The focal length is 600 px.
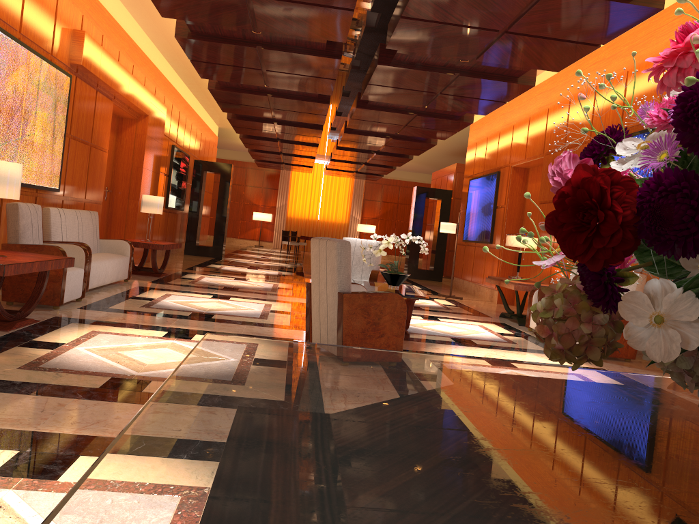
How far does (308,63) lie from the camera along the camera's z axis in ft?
27.3

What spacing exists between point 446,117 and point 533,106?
5.04 feet

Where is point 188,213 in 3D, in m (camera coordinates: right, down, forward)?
(-4.44, -0.68, 16.65)

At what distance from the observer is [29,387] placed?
325 centimetres

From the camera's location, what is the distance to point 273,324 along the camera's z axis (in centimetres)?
623

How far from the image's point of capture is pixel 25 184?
21.5 ft

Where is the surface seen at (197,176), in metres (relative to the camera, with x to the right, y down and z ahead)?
(-3.96, -1.60, 15.76)

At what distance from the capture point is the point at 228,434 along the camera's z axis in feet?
2.49

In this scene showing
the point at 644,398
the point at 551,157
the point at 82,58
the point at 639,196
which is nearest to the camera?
the point at 639,196

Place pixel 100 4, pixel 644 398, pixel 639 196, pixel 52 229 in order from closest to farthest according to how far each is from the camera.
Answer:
pixel 639 196 → pixel 644 398 → pixel 52 229 → pixel 100 4

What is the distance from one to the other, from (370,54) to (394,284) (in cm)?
548

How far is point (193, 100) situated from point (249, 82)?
21.9ft

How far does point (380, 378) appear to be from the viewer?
1156mm

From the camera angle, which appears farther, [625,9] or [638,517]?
[625,9]

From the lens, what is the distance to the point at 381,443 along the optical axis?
2.59 feet

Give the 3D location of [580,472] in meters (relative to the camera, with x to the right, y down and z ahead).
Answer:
(0.29, 0.30, 0.76)

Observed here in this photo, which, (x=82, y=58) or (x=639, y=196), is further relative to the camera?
(x=82, y=58)

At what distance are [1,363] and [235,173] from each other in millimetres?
24084

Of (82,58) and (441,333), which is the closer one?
(441,333)

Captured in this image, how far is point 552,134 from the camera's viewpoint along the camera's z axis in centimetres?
968

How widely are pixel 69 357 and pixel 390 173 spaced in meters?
24.5

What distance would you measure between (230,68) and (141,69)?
8.48 ft

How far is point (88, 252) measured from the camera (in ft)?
21.9
